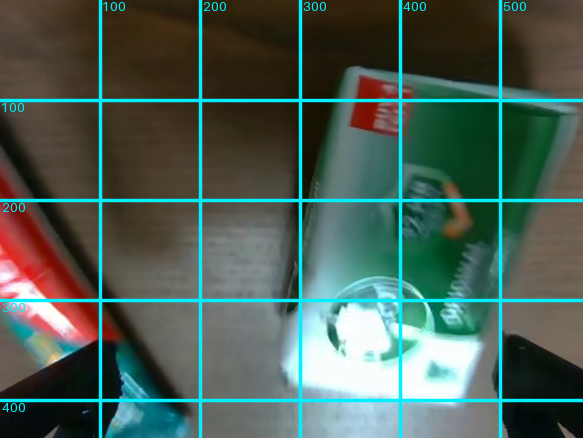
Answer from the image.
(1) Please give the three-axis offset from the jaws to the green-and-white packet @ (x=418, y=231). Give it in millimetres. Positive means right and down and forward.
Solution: 29, -28, 13
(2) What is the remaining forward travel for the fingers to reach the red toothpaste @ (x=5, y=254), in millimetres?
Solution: 20
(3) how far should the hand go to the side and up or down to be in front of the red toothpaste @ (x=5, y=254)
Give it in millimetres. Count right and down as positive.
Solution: -79, -17
